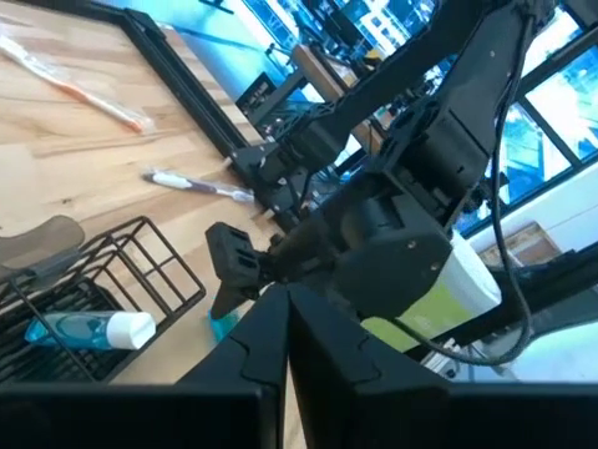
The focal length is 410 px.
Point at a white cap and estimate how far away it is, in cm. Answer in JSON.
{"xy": [130, 326], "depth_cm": 24.3}
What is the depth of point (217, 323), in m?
0.421
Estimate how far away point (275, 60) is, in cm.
432.0
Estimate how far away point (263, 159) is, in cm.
65.2
